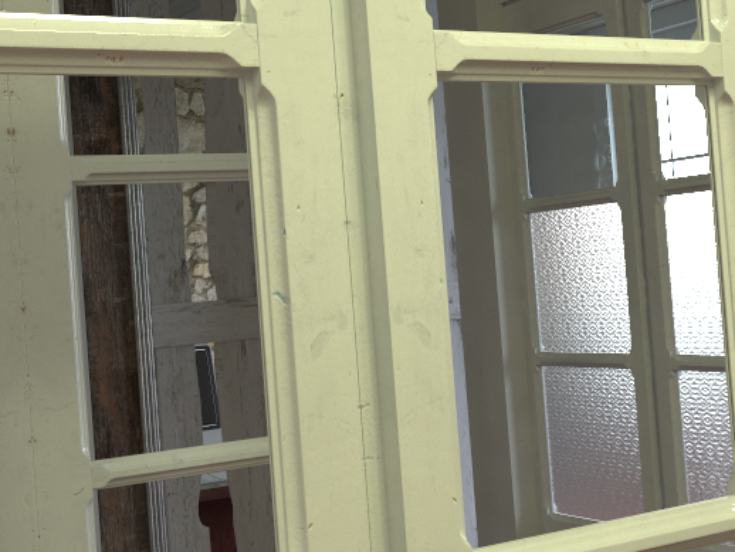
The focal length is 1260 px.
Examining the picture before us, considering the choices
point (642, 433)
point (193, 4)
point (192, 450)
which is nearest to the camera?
point (192, 450)

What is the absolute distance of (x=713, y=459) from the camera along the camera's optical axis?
3.09m

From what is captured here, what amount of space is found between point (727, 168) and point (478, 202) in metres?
2.38

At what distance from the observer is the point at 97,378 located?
11.0 feet

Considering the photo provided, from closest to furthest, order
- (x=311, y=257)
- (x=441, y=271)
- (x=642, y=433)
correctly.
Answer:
1. (x=311, y=257)
2. (x=441, y=271)
3. (x=642, y=433)

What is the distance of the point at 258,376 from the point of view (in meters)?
3.63

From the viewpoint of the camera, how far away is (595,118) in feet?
11.0

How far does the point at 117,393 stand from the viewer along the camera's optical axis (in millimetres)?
3382

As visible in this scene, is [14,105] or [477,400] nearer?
[14,105]

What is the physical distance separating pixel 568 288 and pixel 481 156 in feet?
1.48

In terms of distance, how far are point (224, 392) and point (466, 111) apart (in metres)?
1.06

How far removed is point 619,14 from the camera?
3233 millimetres

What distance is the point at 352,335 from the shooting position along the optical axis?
3.34 ft

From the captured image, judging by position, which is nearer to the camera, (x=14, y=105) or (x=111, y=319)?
(x=14, y=105)

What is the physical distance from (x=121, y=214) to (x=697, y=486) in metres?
1.65

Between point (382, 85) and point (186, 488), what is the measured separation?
2641mm

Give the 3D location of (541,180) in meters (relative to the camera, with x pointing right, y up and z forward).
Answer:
(0.48, 0.26, 3.53)

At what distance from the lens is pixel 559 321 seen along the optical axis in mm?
3506

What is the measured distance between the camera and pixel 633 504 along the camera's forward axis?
332 centimetres

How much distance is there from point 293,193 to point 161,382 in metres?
2.58

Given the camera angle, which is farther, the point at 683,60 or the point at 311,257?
the point at 683,60

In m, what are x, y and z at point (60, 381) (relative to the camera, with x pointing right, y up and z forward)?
(-0.43, -0.15, 1.73)

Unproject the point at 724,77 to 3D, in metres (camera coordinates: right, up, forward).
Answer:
(0.34, 0.19, 1.23)
